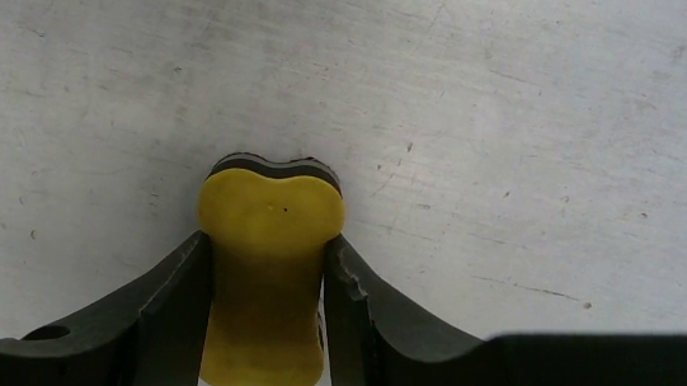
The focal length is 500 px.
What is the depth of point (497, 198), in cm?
15.4
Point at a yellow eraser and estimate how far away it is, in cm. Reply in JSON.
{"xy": [271, 215], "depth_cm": 13.3}
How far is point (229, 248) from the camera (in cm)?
13.7
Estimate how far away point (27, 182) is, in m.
0.152
